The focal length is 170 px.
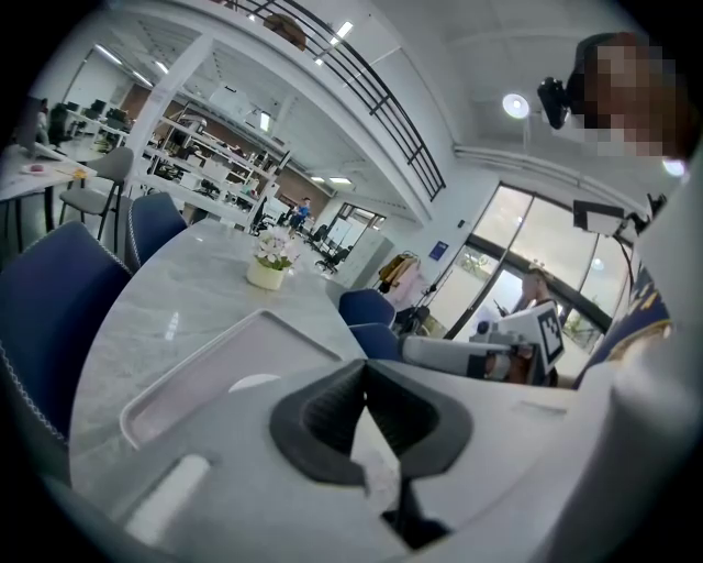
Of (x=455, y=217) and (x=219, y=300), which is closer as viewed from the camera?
(x=219, y=300)

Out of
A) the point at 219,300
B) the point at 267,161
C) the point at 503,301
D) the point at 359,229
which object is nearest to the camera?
the point at 219,300

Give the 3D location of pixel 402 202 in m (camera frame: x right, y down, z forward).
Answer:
(1.039, -1.837, 3.643)

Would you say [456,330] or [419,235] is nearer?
[456,330]

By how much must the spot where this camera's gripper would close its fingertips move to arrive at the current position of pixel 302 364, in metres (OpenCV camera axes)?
(-0.137, 0.140, 0.237)

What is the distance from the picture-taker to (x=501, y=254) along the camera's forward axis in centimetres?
301.9

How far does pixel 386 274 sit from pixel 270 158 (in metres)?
3.158

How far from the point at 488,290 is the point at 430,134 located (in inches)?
151.18

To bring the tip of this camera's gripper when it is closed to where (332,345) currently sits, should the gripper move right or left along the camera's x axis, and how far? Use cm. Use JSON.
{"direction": "left", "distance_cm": 9.0}

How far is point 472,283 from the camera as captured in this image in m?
3.385

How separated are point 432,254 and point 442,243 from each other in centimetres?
36.4

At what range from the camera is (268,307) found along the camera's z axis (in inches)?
18.11

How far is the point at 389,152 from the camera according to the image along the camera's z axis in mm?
2570

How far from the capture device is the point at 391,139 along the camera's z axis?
263.7cm

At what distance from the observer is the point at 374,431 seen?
0.295m

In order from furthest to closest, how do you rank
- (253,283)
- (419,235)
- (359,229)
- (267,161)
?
(359,229) → (419,235) → (267,161) → (253,283)

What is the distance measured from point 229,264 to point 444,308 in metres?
4.069

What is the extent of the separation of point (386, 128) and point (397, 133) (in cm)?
29.9

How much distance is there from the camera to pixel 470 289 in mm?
3387

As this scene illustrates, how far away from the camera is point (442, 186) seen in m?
3.958

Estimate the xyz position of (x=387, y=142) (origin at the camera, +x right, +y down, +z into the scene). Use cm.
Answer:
(51.2, -247.5, 244.3)

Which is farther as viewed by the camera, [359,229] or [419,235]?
[359,229]

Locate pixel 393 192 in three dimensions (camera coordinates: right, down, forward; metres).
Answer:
(0.789, -1.964, 3.424)

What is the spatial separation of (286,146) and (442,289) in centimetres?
419.6

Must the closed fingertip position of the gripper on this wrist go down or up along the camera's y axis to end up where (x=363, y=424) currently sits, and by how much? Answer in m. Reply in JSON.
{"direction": "down", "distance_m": 0.268}

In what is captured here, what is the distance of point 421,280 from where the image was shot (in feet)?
12.432

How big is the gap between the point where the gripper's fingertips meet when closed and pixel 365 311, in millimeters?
1028
